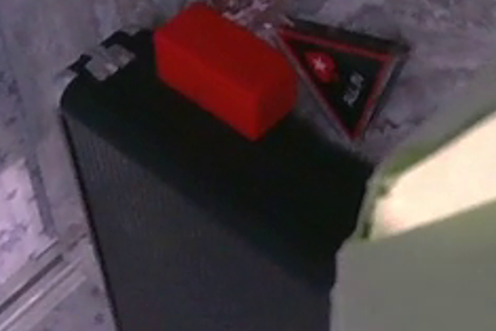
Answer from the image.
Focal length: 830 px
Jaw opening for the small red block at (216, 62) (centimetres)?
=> Something like 3.9 centimetres.
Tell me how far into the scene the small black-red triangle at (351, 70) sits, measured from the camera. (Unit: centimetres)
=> Depth: 33.2 centimetres.
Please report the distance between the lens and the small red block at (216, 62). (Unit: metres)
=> Maybe 0.361 metres.
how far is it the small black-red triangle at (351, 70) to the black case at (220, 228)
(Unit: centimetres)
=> They're about 9.2 centimetres apart.
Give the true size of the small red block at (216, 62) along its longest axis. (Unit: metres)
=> About 0.067 metres.
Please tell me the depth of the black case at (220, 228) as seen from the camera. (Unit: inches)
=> 14.5 inches, roughly.
